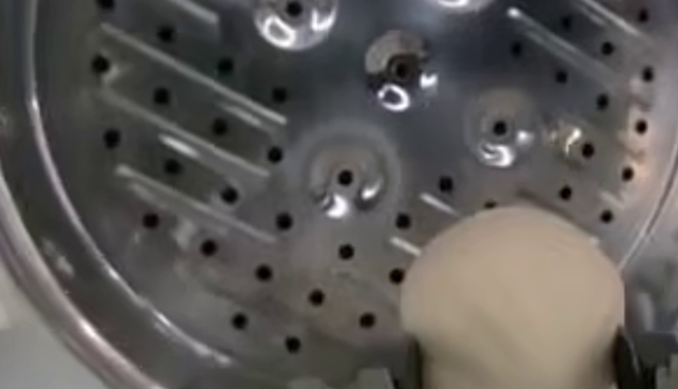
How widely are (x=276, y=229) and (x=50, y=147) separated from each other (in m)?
0.090

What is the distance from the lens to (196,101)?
1.056ft

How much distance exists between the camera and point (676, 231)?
310 millimetres

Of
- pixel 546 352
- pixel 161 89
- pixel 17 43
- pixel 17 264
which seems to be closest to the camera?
pixel 546 352

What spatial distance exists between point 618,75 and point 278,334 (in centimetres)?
18.9

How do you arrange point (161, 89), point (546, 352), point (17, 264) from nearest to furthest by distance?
point (546, 352)
point (17, 264)
point (161, 89)

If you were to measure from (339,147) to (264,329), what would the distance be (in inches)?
3.25

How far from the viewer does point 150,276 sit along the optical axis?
32.5cm

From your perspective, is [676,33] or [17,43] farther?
[676,33]

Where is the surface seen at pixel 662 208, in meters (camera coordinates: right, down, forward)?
(0.145, 0.006, 0.327)

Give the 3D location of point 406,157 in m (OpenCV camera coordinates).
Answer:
(0.030, -0.016, 0.331)

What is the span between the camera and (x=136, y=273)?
1.055ft

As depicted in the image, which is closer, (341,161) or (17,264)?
(17,264)

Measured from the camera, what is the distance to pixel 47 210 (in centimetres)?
28.8

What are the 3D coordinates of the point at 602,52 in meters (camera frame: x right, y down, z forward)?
(0.119, -0.065, 0.333)

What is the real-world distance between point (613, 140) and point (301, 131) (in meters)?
0.141

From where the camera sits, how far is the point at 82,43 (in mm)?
312

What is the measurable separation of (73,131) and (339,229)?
10.9 cm

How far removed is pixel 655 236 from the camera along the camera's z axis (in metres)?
0.320

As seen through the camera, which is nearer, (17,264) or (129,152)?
(17,264)

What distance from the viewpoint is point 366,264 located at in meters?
0.336

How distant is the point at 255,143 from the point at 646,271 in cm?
17.3

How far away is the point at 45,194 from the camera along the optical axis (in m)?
0.293
